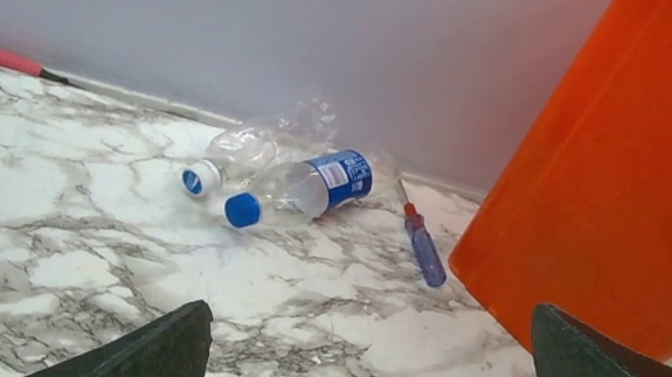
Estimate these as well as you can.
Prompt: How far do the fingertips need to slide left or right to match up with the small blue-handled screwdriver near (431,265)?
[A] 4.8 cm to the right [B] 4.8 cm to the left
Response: A

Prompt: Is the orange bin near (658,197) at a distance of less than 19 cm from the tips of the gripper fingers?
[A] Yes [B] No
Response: B

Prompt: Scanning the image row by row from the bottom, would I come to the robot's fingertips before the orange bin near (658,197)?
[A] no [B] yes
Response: B

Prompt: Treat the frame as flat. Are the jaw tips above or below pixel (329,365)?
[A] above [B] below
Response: A

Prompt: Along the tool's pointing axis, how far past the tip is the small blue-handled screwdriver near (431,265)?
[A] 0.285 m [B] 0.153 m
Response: A

